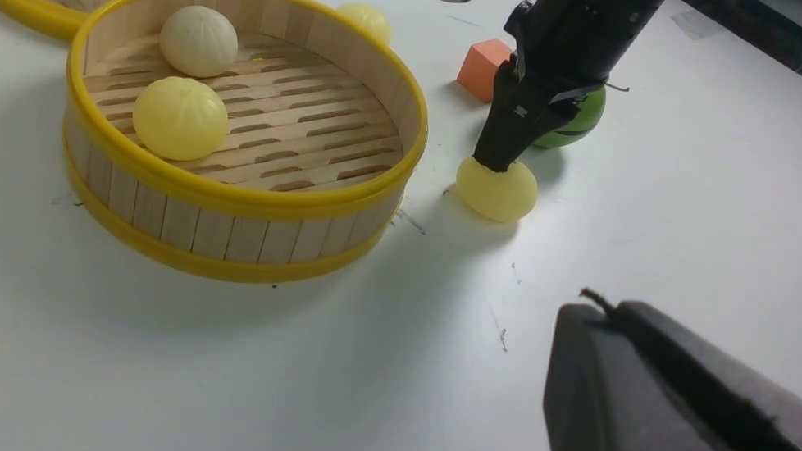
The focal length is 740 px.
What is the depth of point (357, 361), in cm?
40.9
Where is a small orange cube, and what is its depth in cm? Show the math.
Pixel: (480, 72)
Edges: (472, 93), (495, 39)
Size in pixels = sqrt((495 - 472)**2 + (93 - 39)**2) = 59 px
True size ~ 5.1 cm
Depth = focal length * true size / size in pixels = 740 * 5.1 / 59 = 64.0 cm
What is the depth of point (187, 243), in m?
0.406
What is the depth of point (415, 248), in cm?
48.9
